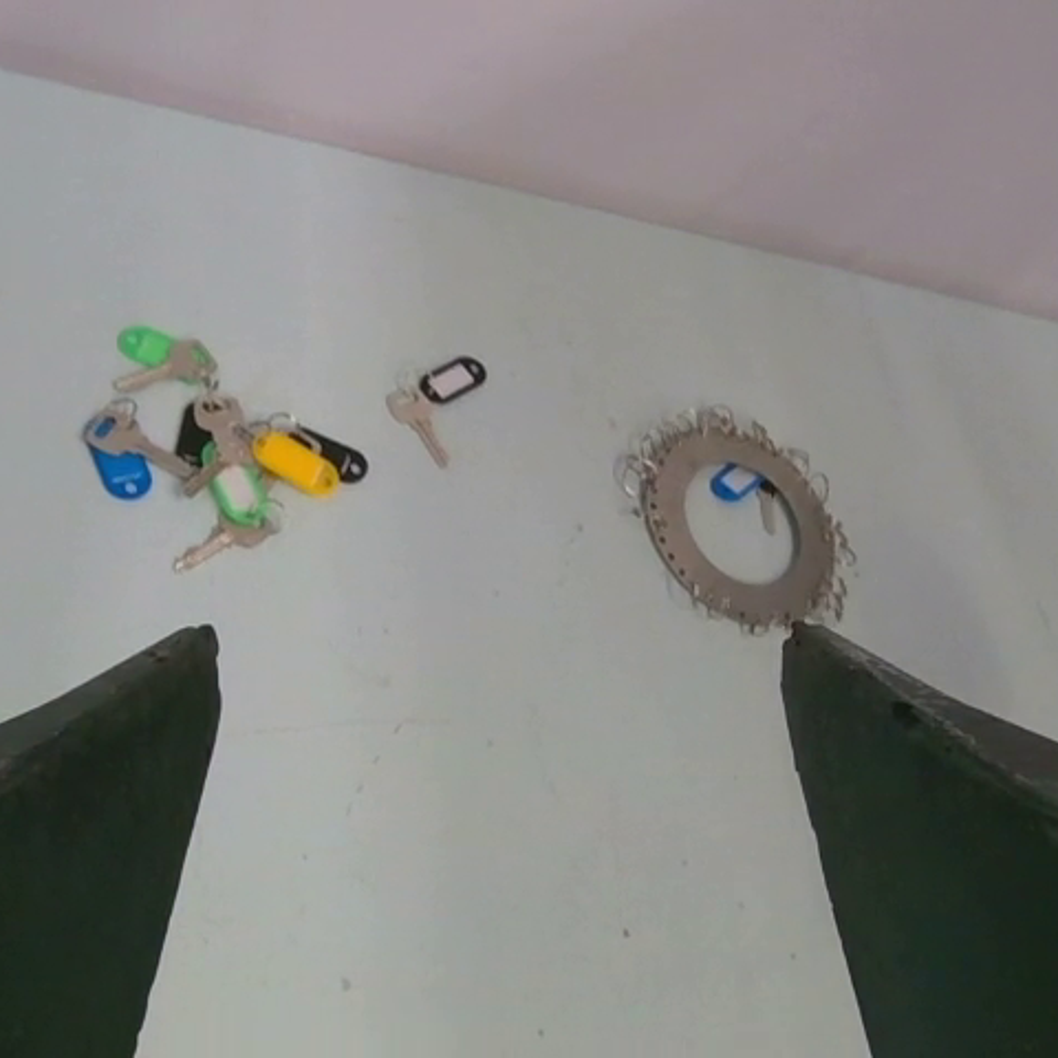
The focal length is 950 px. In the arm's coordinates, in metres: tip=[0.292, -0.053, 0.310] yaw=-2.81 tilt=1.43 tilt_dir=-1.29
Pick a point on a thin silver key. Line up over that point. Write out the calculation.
Thin silver key: pixel (411, 408)
Where the gripper would land: (241, 934)
Gap right in the image ≈ 0.055 m
Gap up in the image ≈ 0.288 m
Image right, in the arm's axes = (cos(yaw), sin(yaw)) = (cos(-2.81), sin(-2.81)) = (-0.946, -0.326)
Image up, in the arm's axes = (-sin(yaw), cos(yaw)) = (0.326, -0.946)
Move = gap right × image right + gap up × image up = 0.055 × (-0.946, -0.326) + 0.288 × (0.326, -0.946) = (0.042, -0.290) m
Goal = tip + move = (0.292, -0.053) + (0.042, -0.290) = (0.334, -0.343) m
Distance to move = √(0.042² + (-0.290)²) = 0.293 m
Already lined up (within 0.02 m)? 0.293 ≥ 0.02, so no
